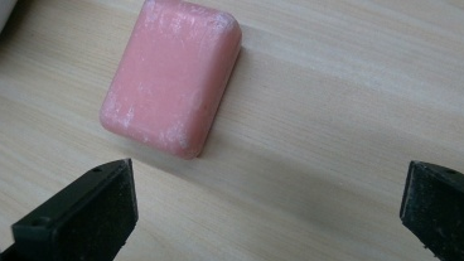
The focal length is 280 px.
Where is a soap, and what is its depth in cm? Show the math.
Pixel: (172, 76)
Opposite edges: (123, 54), (224, 93)
Size in the image = sqrt((224 - 123)^2 + (93 - 54)^2) = 108 px
Actual size ≈ 5.5 cm
Distance = focal length * actual size / size in the image = 280 * 5.5 / 108 = 14.3 cm
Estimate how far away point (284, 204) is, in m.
0.146
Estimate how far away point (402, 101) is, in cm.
14.1
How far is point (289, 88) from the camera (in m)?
0.152
